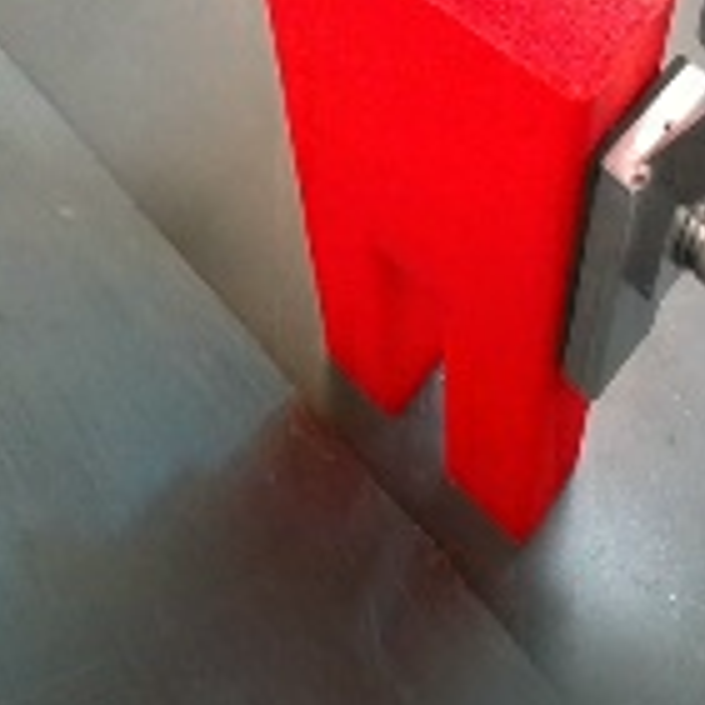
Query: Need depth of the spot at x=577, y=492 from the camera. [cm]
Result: About 18 cm.
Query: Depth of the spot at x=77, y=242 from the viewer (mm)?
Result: About 184 mm.
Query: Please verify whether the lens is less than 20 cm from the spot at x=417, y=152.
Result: Yes.
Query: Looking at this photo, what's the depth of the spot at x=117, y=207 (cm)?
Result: About 21 cm.
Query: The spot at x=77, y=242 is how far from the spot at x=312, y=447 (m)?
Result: About 0.07 m.
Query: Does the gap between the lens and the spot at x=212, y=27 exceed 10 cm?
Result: Yes.
